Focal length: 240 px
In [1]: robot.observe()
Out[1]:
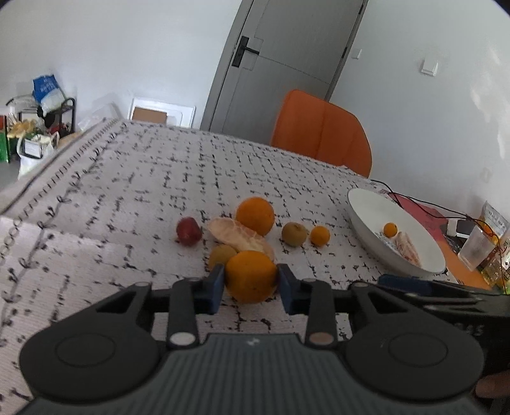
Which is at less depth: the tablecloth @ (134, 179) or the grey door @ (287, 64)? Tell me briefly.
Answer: Looks like the tablecloth.
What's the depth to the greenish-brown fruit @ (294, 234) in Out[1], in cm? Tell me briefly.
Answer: I'd say 25.1 cm.
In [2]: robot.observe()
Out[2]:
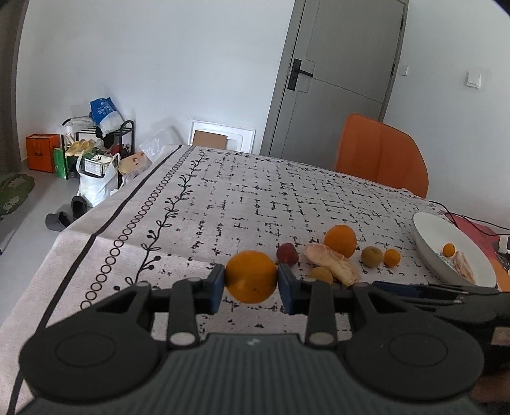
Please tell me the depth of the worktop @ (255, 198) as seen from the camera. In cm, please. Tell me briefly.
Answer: The worktop @ (255, 198) sits about 35.1 cm away.
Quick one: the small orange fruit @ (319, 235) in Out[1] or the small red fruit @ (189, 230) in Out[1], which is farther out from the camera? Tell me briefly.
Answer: The small orange fruit lies farther out.
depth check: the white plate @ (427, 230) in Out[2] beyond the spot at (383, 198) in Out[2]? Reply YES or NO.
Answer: NO
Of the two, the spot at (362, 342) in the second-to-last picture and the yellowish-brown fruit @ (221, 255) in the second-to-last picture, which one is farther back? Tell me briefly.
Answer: The yellowish-brown fruit @ (221, 255) in the second-to-last picture is more distant.
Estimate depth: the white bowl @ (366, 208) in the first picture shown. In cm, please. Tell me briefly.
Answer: Approximately 38.4 cm.
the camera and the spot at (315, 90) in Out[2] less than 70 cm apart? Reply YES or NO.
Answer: NO
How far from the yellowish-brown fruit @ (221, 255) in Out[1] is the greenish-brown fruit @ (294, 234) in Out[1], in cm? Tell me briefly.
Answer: Around 9.6 cm.
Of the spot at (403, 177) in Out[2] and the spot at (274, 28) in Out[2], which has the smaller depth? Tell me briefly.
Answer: the spot at (403, 177) in Out[2]
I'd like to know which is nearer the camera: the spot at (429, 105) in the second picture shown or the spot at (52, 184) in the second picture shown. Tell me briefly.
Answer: the spot at (429, 105) in the second picture shown
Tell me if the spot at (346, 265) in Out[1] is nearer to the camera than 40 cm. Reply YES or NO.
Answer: YES
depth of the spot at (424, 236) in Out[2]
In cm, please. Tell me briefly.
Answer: Looks like 34.1 cm.
